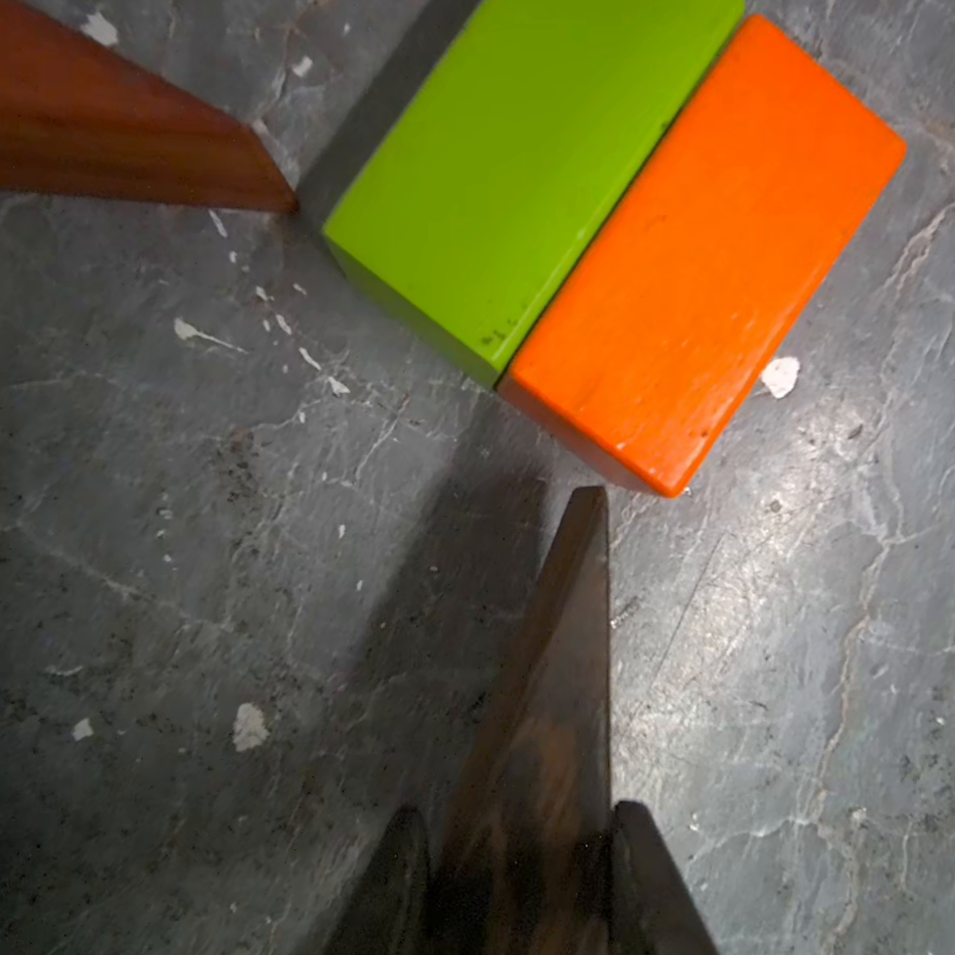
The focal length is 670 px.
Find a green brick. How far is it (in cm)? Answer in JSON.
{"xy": [480, 199], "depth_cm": 8.8}
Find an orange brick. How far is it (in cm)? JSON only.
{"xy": [667, 320], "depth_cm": 9.1}
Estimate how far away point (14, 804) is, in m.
0.11
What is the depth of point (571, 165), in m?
0.09
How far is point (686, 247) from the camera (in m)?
0.09
